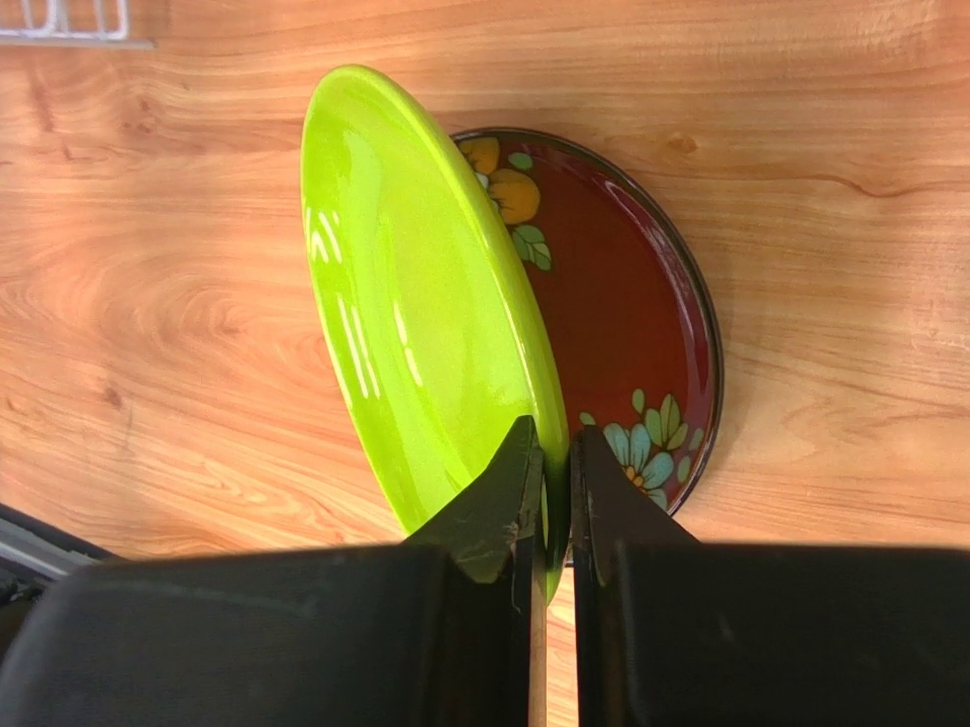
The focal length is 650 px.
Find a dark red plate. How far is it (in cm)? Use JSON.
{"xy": [623, 299], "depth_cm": 20.5}
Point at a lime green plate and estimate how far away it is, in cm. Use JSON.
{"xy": [425, 301], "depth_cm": 19.4}
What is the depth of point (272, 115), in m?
0.28
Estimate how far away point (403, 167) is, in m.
0.17
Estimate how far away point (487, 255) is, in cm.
12.3
